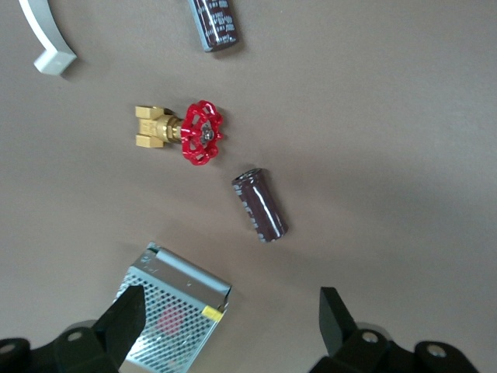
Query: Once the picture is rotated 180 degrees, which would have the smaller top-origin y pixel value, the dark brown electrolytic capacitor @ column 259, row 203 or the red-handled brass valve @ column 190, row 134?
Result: the dark brown electrolytic capacitor
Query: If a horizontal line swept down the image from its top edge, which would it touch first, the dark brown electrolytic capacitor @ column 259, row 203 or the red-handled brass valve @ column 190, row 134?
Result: the red-handled brass valve
